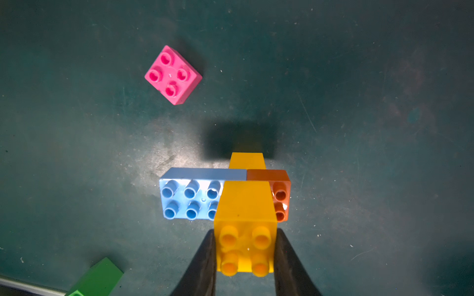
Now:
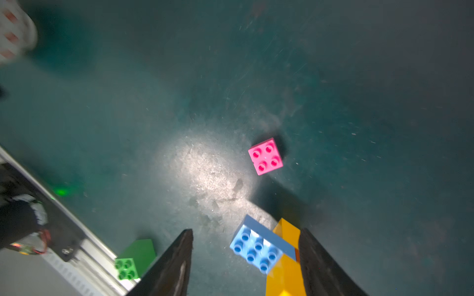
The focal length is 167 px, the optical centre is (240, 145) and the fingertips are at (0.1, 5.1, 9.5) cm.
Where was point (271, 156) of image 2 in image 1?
[176, 69]
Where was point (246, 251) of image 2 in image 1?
[185, 208]
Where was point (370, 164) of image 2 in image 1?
[305, 26]
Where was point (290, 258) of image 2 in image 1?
[238, 181]
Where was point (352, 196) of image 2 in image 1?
[305, 78]
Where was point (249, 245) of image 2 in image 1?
[182, 199]
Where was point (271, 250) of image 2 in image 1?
[209, 187]
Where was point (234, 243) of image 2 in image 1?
[165, 207]
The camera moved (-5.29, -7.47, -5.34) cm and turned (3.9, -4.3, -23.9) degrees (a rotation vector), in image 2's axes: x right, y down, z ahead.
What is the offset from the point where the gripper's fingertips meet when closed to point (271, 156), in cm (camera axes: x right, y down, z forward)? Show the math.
Same point in image 1: (176, 69)
Lens distortion: small
Corrected for the turn = (176, 69) rotated by (-3.9, 4.3, 23.9) degrees = (223, 68)
Parallax in y = 68 - 156 = -88 px
Pixels from centre = 68 - 145 = -77 px
Depth = (focal length × move down - pixels from centre × move ahead) / parallax = (167 × (-7.47) - (-77) × (-5.34)) / (-88) = (-1247.49 - 411.18) / (-88) = -1658.67 / (-88) = 18.8 cm
Right of the camera = (x - centre x) × depth / focal length = (271 - 240) × 18.8 / 167 = 3.5 cm
Down from the camera = (y - centre y) × depth / focal length = (156 - 145) × 18.8 / 167 = 1.2 cm
From the fingertips = (right, down, depth) - fingertips = (3.5, 1.2, 18.8) - (0.1, 5.1, 9.5) = (3.4, -3.9, 9.3) cm
Would closing now pinch that exact spot? no
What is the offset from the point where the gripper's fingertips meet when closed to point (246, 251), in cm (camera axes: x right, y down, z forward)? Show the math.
Same point in image 1: (185, 208)
Lens distortion: small
Corrected for the turn = (185, 208) rotated by (-3.9, 4.3, 23.9) degrees = (174, 194)
Parallax in x = 174 - 246 = -72 px
Pixels from centre = 174 - 240 = -66 px
Depth = (focal length × move right - pixels from centre × move ahead) / parallax = (167 × (-5.29) - (-66) × (-5.34)) / (-72) = (-883.43 - 352.44) / (-72) = -1235.87 / (-72) = 17.2 cm
Right of the camera ≈ 0.7 cm
Down from the camera ≈ 10.2 cm
From the fingertips = (right, down, depth) - fingertips = (0.7, 10.2, 17.2) - (0.1, 5.1, 9.5) = (0.6, 5.1, 7.7) cm
Would closing now pinch that exact spot? no
